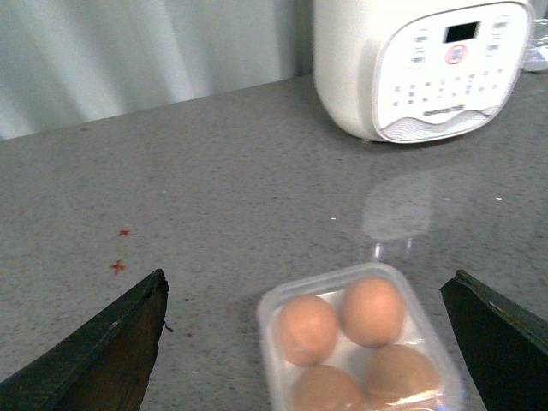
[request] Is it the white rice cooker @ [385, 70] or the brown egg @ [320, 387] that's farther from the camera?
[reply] The more distant is the white rice cooker.
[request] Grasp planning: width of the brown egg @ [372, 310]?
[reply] 0.038 m
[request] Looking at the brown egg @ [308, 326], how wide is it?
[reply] I'd estimate 0.035 m.
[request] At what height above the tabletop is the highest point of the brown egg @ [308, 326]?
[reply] Its top is 0.060 m up.
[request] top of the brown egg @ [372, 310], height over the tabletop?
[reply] Its top is 0.059 m up.
